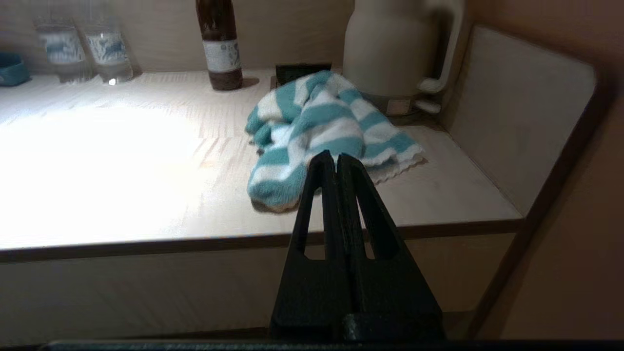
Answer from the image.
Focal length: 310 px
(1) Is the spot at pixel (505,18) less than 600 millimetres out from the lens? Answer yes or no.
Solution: yes
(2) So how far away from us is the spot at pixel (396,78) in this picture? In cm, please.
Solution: 43.9 centimetres, roughly.
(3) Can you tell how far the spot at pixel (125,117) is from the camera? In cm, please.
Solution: Its depth is about 51.5 centimetres.
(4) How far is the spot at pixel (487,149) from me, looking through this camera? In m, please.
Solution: Roughly 0.378 metres from the viewpoint.
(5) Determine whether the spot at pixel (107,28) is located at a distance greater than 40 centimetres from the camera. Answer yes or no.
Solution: yes
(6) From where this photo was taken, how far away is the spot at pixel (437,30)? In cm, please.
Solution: Around 42.1 centimetres.
